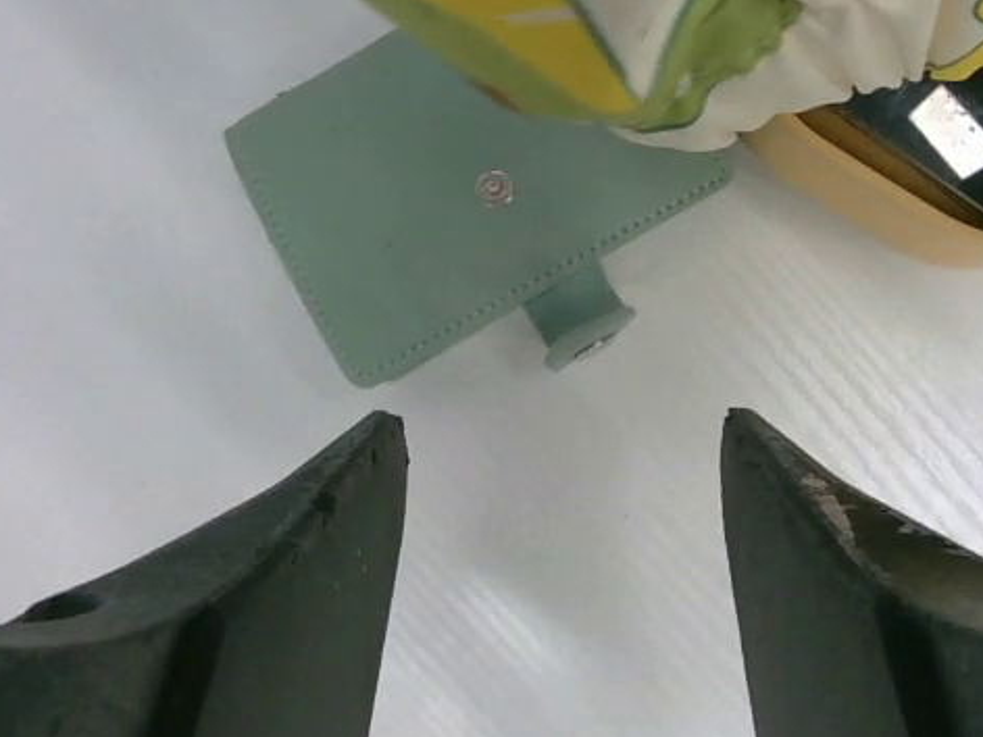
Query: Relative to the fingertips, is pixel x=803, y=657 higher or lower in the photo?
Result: lower
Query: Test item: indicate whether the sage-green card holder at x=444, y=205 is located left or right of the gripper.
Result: left
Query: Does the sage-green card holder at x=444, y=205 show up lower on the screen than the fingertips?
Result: no
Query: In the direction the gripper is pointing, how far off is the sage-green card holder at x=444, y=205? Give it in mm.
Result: 74 mm
